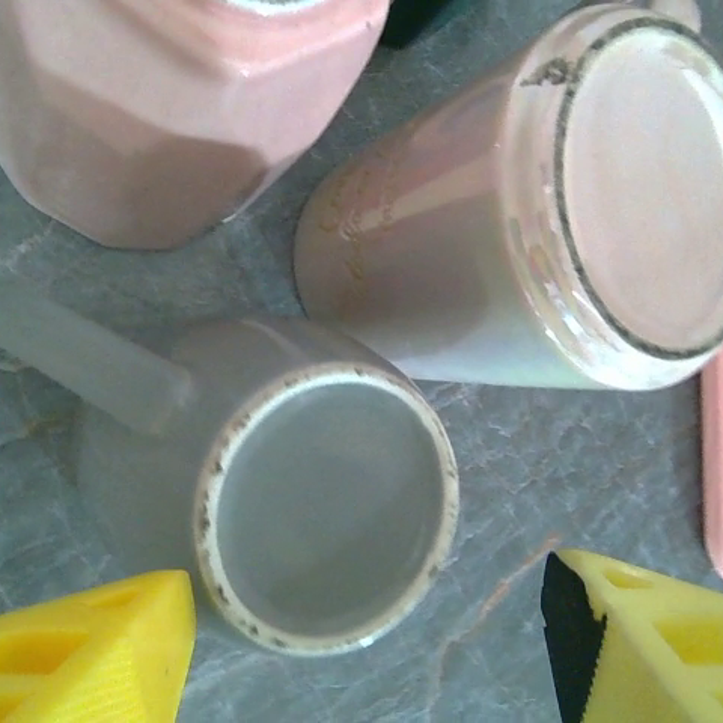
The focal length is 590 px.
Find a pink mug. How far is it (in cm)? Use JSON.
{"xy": [532, 226], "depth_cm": 11.1}
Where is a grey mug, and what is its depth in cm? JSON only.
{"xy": [329, 505], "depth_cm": 10.6}
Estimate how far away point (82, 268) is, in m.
0.179
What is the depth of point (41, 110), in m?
0.109
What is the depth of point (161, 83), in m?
0.094
